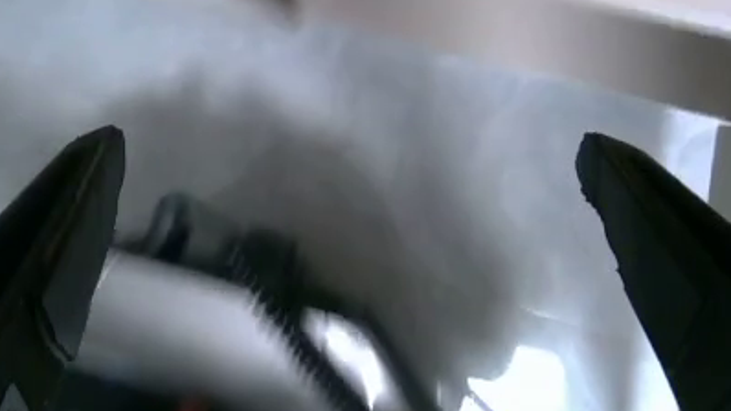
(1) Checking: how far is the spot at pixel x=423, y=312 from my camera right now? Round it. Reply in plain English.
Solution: That's 70 centimeters.
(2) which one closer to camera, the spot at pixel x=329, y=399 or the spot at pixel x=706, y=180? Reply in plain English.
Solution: Closer: the spot at pixel x=329, y=399
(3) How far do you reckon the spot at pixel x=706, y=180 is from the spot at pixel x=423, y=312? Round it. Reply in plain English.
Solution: I get 32 centimeters.
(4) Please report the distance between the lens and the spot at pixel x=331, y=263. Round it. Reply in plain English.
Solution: Roughly 70 centimeters.
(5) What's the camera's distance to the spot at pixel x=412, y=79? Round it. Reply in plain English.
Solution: It's roughly 65 centimeters from the lens.
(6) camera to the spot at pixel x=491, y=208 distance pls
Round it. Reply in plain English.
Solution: That's 67 centimeters.
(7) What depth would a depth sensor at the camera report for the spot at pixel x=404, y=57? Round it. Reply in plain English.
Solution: About 65 centimeters from the camera.
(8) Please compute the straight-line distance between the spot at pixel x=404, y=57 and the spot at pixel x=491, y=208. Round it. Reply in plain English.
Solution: Around 19 centimeters, point to point.
